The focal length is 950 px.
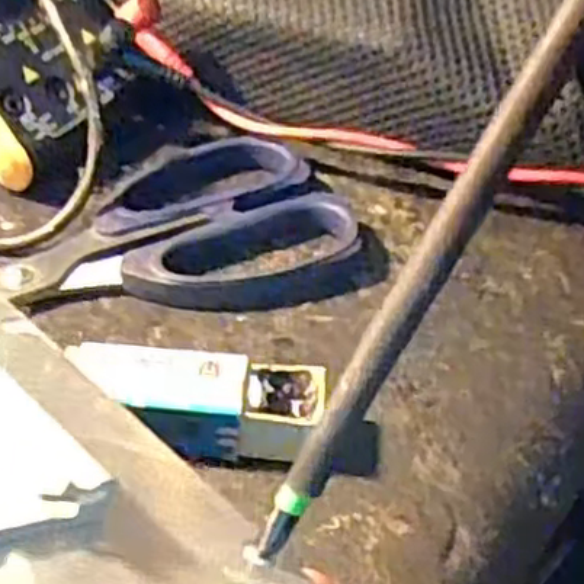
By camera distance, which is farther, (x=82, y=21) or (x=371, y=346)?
(x=82, y=21)

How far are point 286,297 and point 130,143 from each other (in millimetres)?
118

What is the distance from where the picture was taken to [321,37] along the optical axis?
1.161 ft

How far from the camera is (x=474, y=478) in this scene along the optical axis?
25.8 centimetres

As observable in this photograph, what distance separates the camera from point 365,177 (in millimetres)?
364

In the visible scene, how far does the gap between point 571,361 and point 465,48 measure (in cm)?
11.4

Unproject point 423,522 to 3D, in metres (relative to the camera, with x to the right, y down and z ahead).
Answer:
(0.034, 0.059, 0.246)

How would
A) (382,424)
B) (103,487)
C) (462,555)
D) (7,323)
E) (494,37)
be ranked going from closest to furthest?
(103,487), (7,323), (462,555), (382,424), (494,37)

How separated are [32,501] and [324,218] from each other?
21.2 centimetres

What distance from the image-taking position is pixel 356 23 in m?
0.351

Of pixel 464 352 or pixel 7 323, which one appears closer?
pixel 7 323

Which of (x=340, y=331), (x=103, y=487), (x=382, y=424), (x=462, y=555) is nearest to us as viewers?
(x=103, y=487)

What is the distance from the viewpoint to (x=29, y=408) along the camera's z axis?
0.499 feet

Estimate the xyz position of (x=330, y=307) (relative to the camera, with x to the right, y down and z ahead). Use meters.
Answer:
(0.012, 0.006, 0.310)

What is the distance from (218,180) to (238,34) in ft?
0.172

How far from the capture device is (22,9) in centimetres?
34.8

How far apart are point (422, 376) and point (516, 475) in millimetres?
40

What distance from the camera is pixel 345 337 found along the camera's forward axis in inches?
11.78

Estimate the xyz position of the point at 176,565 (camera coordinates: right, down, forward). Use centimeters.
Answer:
(-1.8, 4.3, 14.5)

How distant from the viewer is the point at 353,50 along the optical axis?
352 millimetres

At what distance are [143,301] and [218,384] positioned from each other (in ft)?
0.206

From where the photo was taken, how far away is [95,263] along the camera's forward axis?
31.1 centimetres

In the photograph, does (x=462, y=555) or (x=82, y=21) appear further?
(x=82, y=21)
